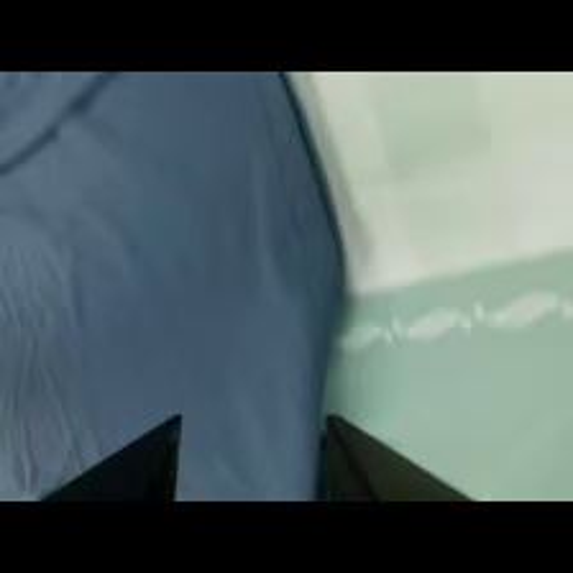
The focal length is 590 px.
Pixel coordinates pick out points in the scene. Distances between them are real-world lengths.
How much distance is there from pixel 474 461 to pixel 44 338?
1.204 ft

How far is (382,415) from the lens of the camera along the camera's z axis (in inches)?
10.36

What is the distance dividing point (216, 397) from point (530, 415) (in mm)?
181

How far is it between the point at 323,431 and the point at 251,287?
0.081 m

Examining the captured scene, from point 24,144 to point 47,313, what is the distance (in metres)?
0.133

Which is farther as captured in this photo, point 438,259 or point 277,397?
point 277,397

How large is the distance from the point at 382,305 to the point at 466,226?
50mm

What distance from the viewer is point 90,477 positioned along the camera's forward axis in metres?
0.141

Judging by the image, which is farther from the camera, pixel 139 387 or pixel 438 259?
pixel 139 387

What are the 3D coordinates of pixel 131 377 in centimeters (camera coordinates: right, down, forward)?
(-8.2, 4.1, 41.0)

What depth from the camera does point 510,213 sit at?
0.201 meters

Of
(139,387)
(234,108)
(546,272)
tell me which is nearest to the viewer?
(546,272)

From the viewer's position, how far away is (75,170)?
0.379 m

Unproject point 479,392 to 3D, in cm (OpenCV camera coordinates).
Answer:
(8.9, 2.9, 22.7)

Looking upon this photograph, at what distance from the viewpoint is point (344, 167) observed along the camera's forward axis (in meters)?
0.242

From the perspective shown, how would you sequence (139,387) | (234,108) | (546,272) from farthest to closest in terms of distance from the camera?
(139,387)
(234,108)
(546,272)

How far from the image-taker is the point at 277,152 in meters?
0.262

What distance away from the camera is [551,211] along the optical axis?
0.191 m

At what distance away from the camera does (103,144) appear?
35.0 cm

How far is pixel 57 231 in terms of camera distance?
42.1 centimetres

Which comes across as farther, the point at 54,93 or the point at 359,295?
the point at 54,93

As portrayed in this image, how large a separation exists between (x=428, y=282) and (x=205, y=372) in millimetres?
159

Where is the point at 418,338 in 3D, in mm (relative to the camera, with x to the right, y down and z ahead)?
(69, 8, 240)
